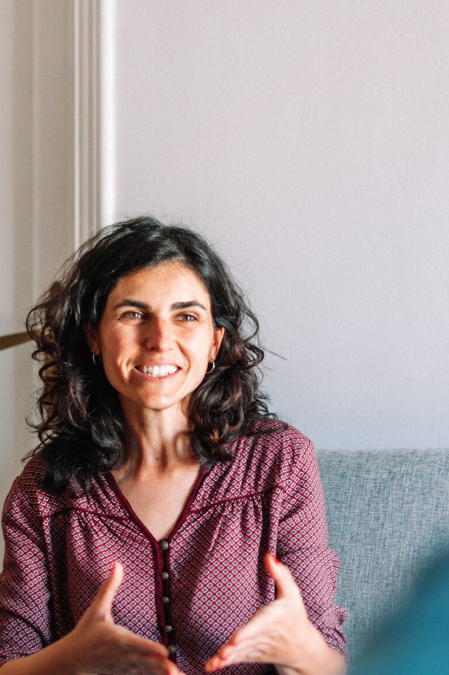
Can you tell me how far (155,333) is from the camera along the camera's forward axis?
2.08 meters

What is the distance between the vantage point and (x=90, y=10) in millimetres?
2819

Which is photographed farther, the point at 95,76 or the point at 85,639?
the point at 95,76

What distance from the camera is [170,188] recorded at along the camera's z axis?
2720mm

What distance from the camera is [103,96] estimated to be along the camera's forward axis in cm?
279

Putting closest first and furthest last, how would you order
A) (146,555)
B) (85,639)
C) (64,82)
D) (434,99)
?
1. (85,639)
2. (146,555)
3. (434,99)
4. (64,82)

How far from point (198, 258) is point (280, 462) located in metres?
0.34

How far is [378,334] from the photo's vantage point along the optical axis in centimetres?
248

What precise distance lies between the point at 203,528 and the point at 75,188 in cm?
103

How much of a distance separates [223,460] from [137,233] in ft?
1.20

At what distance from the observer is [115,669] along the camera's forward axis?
1672mm

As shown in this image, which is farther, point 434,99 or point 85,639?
point 434,99

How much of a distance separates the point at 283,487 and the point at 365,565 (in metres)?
0.21

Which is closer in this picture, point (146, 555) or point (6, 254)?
point (146, 555)

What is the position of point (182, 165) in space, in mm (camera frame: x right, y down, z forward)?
(-77, -311, 2704)

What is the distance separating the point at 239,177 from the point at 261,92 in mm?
151

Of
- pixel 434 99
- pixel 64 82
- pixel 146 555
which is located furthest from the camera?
pixel 64 82

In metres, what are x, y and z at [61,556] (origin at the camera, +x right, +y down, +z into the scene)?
(-0.23, 0.31, 2.03)

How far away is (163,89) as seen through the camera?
2734 mm

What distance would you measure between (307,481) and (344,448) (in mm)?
497

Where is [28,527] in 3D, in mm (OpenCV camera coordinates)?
(-276, 267, 2035)

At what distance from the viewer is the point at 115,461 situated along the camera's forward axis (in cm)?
208

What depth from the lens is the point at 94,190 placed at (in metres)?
2.80
